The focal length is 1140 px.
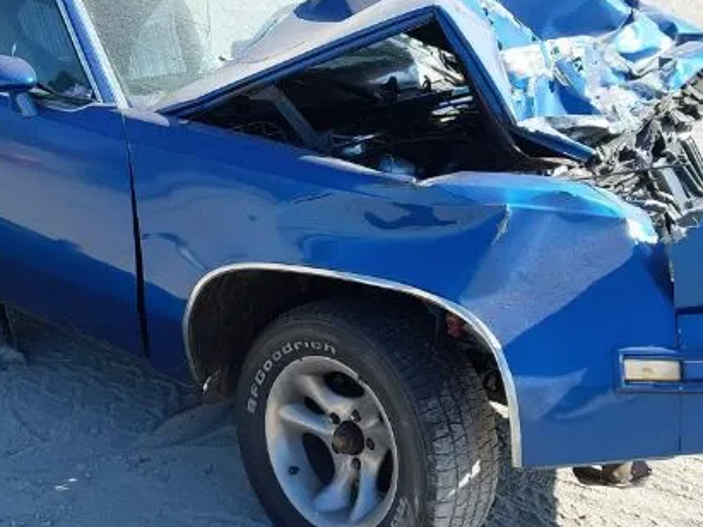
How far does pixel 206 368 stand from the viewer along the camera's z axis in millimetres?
3378

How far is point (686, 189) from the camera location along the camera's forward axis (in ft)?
12.0

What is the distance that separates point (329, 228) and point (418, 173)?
1.88 feet

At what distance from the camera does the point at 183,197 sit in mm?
3164

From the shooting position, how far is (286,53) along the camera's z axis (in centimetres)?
314

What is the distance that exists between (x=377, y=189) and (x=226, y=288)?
63 centimetres

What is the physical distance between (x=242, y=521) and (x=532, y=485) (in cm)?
92

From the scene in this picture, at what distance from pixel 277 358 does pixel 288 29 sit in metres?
0.99

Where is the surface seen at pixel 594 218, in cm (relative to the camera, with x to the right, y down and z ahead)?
(56, -11, 272)

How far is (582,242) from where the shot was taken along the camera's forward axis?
8.84ft

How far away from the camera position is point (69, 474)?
3563 mm

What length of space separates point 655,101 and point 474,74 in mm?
1025

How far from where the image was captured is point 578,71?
3.59m

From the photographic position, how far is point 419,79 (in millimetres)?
3989

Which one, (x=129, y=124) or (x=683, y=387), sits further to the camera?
(x=129, y=124)

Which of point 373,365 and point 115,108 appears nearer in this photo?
point 373,365

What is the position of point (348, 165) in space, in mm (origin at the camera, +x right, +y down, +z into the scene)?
(-11, -255, 2968)

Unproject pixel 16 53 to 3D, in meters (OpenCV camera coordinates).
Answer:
(-1.12, -0.70, 3.75)

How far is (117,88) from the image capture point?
3453mm

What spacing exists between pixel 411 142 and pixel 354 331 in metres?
0.96
